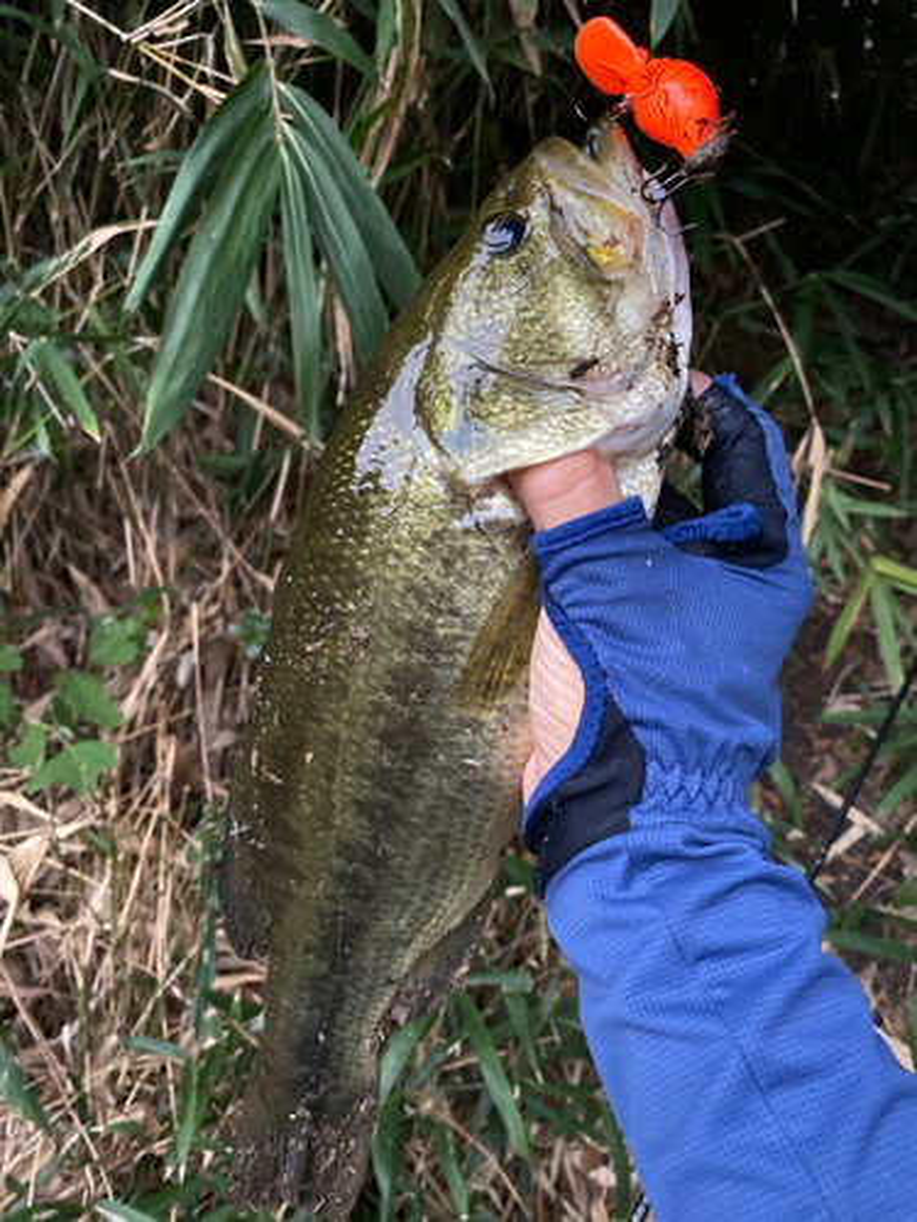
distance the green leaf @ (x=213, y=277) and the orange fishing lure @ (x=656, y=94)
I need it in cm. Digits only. 18.6
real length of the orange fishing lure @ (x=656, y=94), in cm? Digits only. 6.8
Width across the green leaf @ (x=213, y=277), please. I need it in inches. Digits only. 1.1
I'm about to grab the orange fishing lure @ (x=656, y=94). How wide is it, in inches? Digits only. 1.1
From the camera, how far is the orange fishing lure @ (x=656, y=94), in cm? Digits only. 37.7
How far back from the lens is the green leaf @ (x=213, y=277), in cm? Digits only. 43.1
